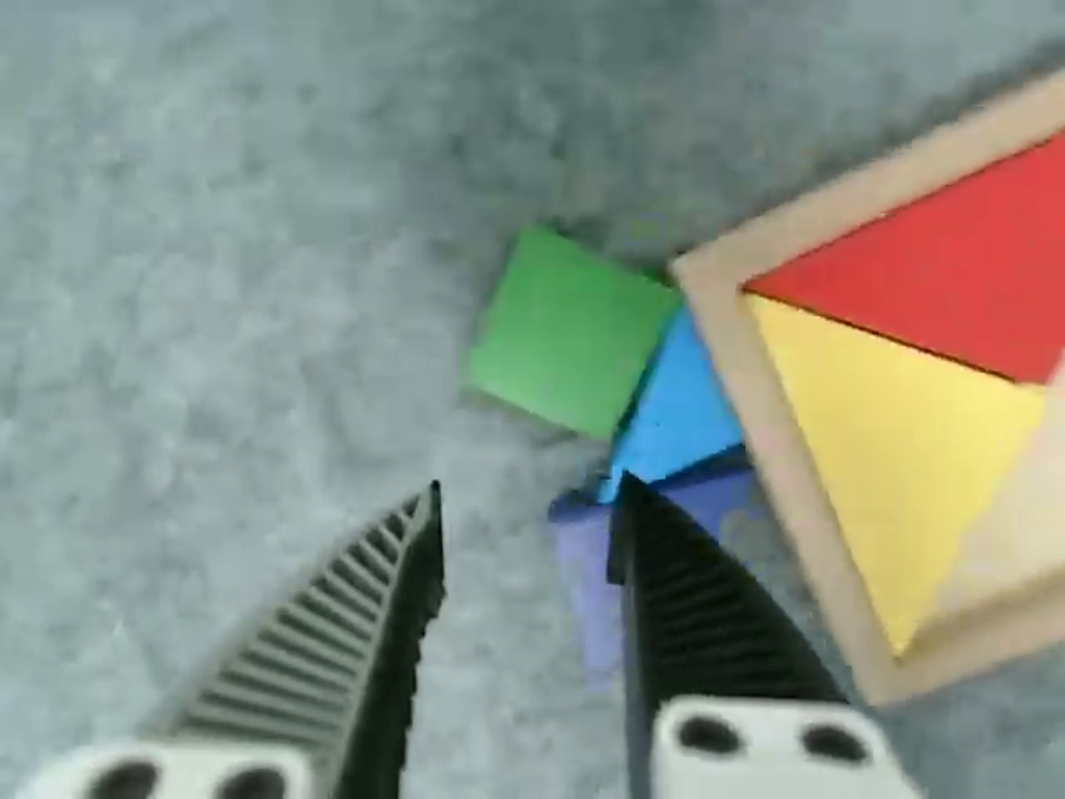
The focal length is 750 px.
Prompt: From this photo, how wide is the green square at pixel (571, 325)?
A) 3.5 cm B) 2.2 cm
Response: A)

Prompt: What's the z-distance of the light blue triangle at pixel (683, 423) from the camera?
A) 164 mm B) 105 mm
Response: A)

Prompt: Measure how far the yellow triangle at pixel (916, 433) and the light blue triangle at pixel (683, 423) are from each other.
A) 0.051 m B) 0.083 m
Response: A)

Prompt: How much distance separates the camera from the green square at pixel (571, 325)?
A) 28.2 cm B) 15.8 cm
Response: B)

